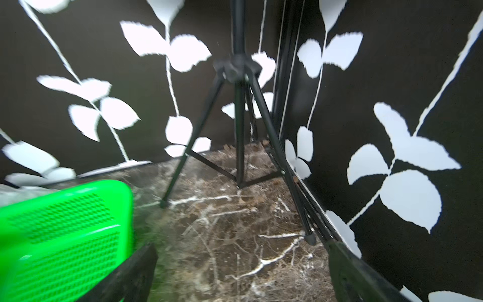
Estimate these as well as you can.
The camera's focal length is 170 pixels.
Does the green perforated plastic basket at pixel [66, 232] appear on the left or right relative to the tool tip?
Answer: Left.
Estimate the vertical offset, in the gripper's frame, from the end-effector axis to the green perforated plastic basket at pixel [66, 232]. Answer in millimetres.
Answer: 180 millimetres down.
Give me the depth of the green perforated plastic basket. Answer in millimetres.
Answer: About 325 millimetres.
